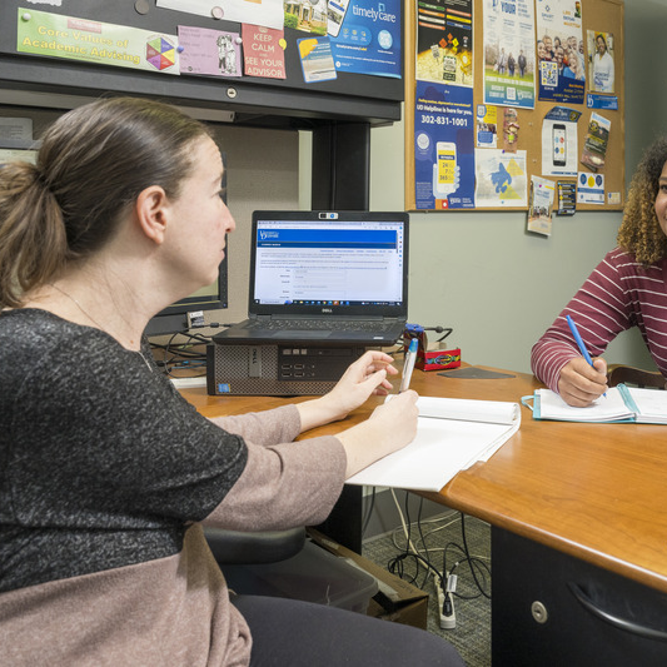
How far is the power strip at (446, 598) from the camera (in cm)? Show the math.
Edge pixels: (447, 574), (445, 630)
Actual span ≈ 14.8 cm
Span in the image = √((447 - 445)² + (630 - 574)²) = 56 px
Focal length ≈ 790 px
Distance = focal length × actual span / span in the image = 790 × 14.8 / 56 = 208.8 cm
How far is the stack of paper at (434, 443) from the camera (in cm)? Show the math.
Edge pixels: (347, 481), (518, 405)
Actual span ≈ 28.4 cm
Span in the image = √((518 - 347)² + (481 - 405)²) = 187 px
Distance = focal length × actual span / span in the image = 790 × 28.4 / 187 = 120.0 cm
